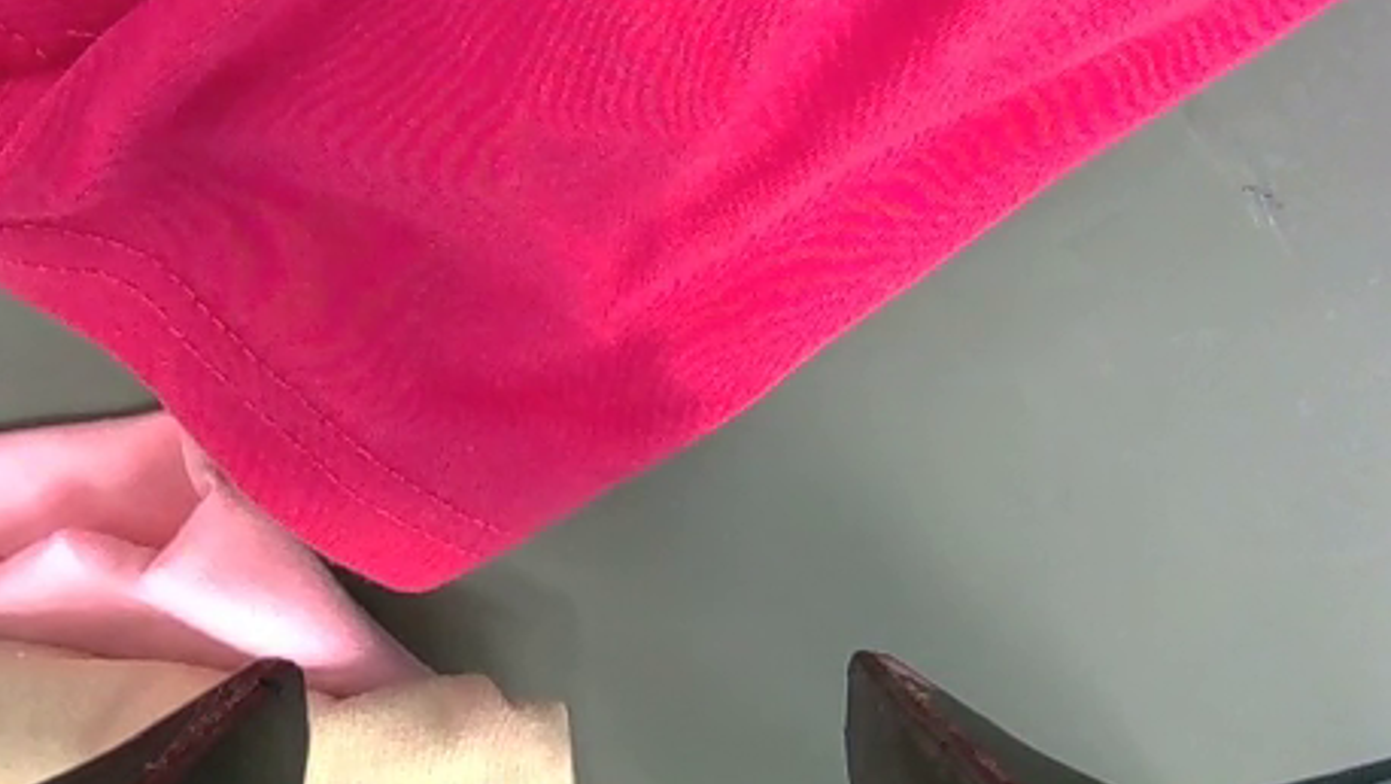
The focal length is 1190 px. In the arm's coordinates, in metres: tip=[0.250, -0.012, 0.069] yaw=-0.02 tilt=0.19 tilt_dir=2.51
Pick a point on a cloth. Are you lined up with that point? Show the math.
Cloth: pixel (463, 144)
Spot straight below the gripper: (617, 463)
Error right in the picture ≈ -0.019 m
Error up in the picture ≈ 0.054 m
Picture right, in the arm's axes = (cos(yaw), sin(yaw)) = (cos(-0.02), sin(-0.02)) = (1.000, -0.020)
Picture up, in the arm's axes = (-sin(yaw), cos(yaw)) = (0.020, 1.000)
Move = error right × picture right + error up × picture up = -0.019 × (1.000, -0.020) + 0.054 × (0.020, 1.000) = (-0.018, 0.054) m
Target = tip + move = (0.250, -0.012) + (-0.018, 0.054) = (0.232, 0.042) m
Length of the move = √((-0.018)² + 0.054²) = 0.057 m
Lined up (within 0.02 m)? 0.057 ≥ 0.02, so no
